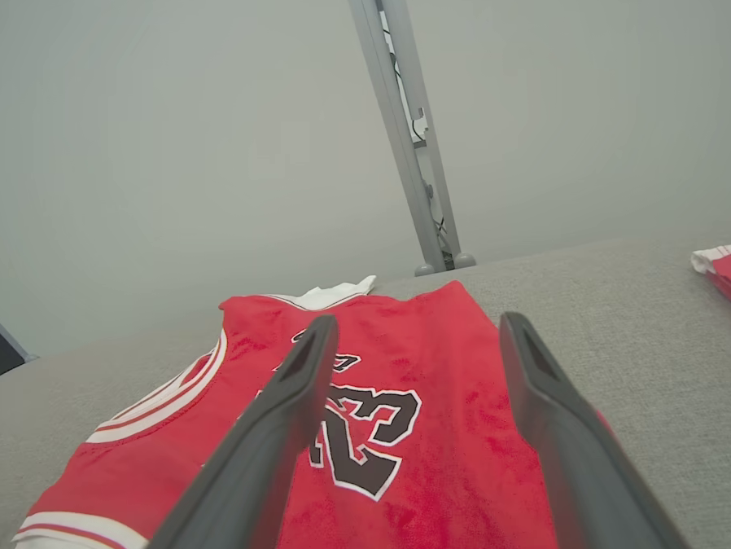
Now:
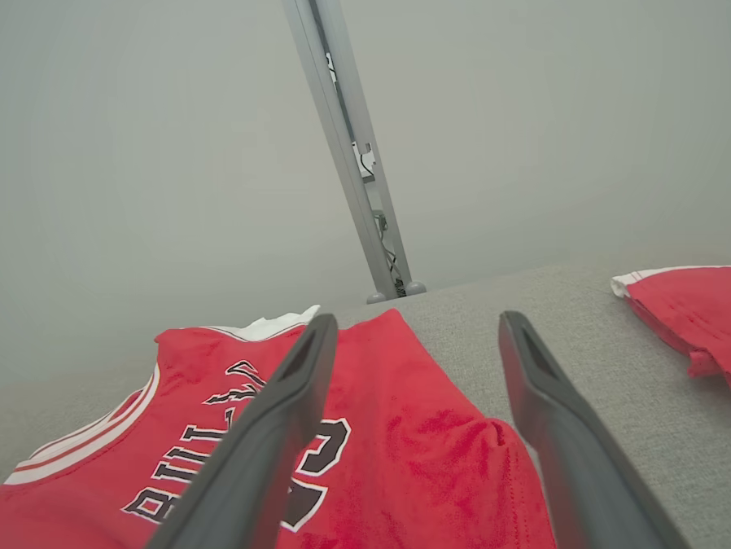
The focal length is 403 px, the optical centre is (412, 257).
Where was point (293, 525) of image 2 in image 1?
[374, 494]
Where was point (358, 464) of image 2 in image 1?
[433, 437]
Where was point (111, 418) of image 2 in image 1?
[183, 381]
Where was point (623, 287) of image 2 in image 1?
[707, 263]
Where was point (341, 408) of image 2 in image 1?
[409, 380]
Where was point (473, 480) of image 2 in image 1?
hidden
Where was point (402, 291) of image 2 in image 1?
[450, 263]
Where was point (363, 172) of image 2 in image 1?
[414, 137]
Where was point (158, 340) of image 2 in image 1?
[222, 307]
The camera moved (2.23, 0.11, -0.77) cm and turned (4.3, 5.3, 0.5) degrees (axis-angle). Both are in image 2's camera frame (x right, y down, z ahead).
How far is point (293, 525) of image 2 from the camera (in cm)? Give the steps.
In image 1: (374, 494)
Lens distortion: small
Corrected for the turn = (374, 494) rotated by (-4.3, -5.3, -0.5) degrees = (335, 541)
Parallax in x = 335 - 293 = 42 px
Pixels from centre = 335 - 412 = -77 px
Depth = (focal length · move right - pixels from centre · move ahead) / parallax = (403 · 2.23 - (-77) · (-0.77)) / 42 = (898.69 - 59.29) / 42 = 839.4 / 42 = 20.0 cm
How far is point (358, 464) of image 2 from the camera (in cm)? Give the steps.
In image 1: (433, 437)
Lens distortion: small
Corrected for the turn = (433, 437) rotated by (-4.3, -5.3, -0.5) degrees = (398, 474)
Parallax in x = 398 - 358 = 40 px
Pixels from centre = 398 - 412 = -14 px
Depth = (focal length · move right - pixels from centre · move ahead) / parallax = (403 · 2.23 - (-14) · (-0.77)) / 40 = (898.69 - 10.78) / 40 = 887.91 / 40 = 22.2 cm
